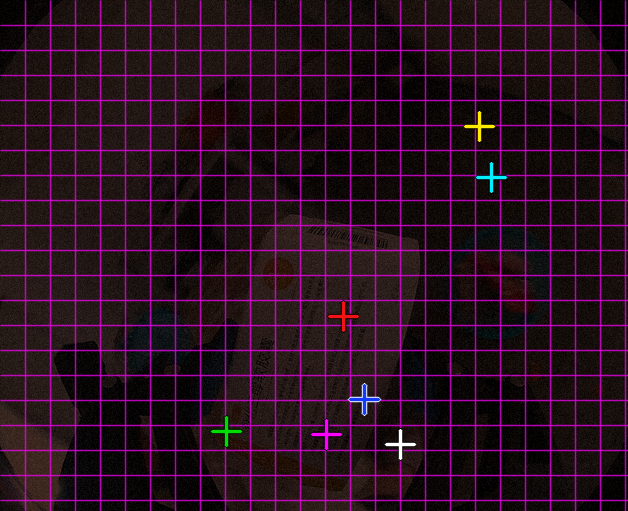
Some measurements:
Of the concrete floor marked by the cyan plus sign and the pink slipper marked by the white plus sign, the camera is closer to the pink slipper.
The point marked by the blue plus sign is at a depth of 8.8cm.
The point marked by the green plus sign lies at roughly 9.8cm from the camera.
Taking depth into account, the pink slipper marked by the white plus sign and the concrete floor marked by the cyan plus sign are 95.4cm apart.
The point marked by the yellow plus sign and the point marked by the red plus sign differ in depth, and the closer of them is the point marked by the red plus sign.
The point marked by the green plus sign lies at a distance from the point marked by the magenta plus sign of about 5.4cm.
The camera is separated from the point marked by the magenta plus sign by 8.8cm.
